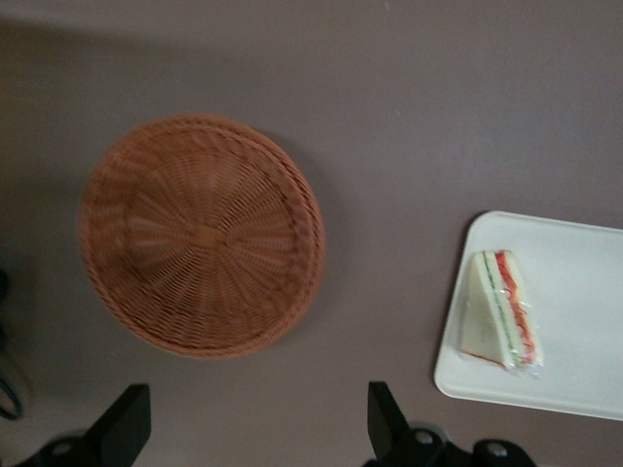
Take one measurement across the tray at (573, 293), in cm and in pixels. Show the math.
Real size ≈ 26.3 cm
Edges: (526, 407), (552, 220)
Size in the image = √((552 − 526)² + (407 − 220)²) = 189 px
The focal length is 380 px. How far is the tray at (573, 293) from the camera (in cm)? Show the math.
Depth = focal length × real size / size in the image = 380 × 26.3 / 189 = 52.9 cm
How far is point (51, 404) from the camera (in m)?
0.54
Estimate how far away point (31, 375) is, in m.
0.53
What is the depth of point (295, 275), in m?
0.46
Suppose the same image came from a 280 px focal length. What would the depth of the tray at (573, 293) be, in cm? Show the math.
Depth = focal length × real size / size in the image = 280 × 26.3 / 189 = 39.0 cm
